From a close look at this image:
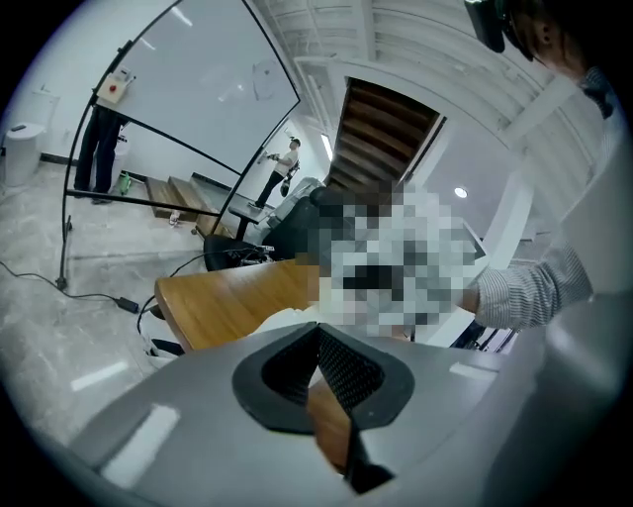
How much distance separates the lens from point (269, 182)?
2.851 meters

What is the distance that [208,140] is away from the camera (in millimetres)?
715

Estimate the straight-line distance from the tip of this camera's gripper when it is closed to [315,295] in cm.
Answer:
31.0

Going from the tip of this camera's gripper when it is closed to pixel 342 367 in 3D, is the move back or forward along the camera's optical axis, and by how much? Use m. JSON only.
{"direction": "back", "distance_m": 0.039}

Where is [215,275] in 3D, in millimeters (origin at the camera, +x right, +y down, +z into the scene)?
(-171, 41, 224)

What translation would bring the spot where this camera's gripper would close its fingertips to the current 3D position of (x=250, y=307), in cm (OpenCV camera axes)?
(-11.4, 3.7, 11.4)

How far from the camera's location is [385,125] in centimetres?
160.8

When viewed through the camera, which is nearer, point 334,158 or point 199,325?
point 199,325

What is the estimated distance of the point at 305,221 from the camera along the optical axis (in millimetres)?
1070

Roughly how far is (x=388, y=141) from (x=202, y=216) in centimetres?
266.6

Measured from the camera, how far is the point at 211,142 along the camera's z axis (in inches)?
29.19

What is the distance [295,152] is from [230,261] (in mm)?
2887

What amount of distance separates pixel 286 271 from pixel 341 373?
0.360 meters

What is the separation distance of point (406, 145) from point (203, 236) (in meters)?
2.882

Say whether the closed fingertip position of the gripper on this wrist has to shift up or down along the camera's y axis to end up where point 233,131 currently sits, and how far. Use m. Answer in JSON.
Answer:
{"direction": "up", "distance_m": 0.917}

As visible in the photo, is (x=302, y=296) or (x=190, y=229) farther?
(x=190, y=229)

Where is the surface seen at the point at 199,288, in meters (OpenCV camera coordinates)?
(-0.170, 0.054, 0.182)

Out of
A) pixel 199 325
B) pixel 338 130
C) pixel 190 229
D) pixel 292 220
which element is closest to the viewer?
pixel 199 325

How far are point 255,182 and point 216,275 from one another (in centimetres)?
353.2

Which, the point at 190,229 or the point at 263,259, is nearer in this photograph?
the point at 263,259

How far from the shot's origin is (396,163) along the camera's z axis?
1903 millimetres

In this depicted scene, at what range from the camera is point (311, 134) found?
10.913 feet

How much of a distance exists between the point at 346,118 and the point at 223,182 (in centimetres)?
245.2

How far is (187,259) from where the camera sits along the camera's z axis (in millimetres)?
1081

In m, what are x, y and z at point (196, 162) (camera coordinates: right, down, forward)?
(-1.856, -1.380, 1.743)

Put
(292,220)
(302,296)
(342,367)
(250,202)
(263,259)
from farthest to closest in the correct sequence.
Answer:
(250,202), (292,220), (263,259), (302,296), (342,367)

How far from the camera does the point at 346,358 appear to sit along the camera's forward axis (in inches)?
2.76
